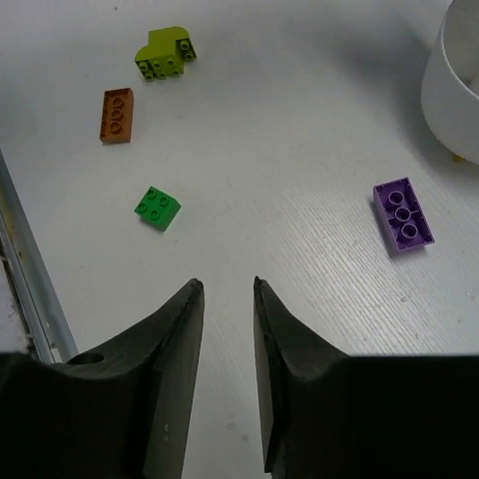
### Which side of the purple brick @ <402, 214> is the inner side, facing the orange brick @ <118, 115>, in the image, right or left?
left

### With 12 o'clock as straight ahead, which is closer to the direction of the purple brick @ <402, 214> for a viewer in front of the camera looking back at it: 3 o'clock or 9 o'clock?
9 o'clock

### Would the yellow-green brick @ <164, 54> have to move rightward in the picture to reach its centre?
yes

### If the orange brick @ <118, 115> were knocked straight sideways toward the closer of the photo's left and right edges, which edge would it head for, left or right?
left

